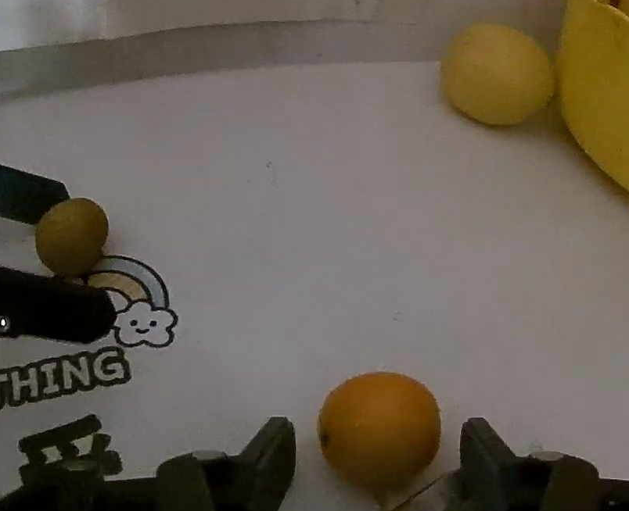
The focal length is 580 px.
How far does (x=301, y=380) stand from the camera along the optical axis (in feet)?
0.63

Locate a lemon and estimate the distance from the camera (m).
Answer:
(496,74), 0.282 m

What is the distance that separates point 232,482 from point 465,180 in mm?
207

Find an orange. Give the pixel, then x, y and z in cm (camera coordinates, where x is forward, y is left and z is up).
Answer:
(379, 430), at (15.1, -1.7, -4.7)

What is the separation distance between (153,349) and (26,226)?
83 mm

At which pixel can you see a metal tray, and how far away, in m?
(428, 504), 0.156 m

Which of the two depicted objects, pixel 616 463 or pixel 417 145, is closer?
pixel 616 463

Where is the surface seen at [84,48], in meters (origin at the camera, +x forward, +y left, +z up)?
(0.269, 0.119, 0.105)

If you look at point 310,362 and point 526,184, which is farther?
point 526,184

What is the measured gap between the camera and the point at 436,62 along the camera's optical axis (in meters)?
0.35

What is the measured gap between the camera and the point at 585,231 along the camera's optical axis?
260 mm

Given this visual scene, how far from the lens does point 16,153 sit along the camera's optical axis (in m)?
0.25

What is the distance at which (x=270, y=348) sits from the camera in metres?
0.20

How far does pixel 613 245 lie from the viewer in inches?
10.07

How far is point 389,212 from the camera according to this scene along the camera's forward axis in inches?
9.86

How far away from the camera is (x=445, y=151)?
0.938ft

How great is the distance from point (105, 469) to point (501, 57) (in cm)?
26.0

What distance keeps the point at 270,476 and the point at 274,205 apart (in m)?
0.15

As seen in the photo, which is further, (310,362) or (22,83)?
(22,83)

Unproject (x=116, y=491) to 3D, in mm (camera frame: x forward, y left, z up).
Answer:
(84, 32, -37)
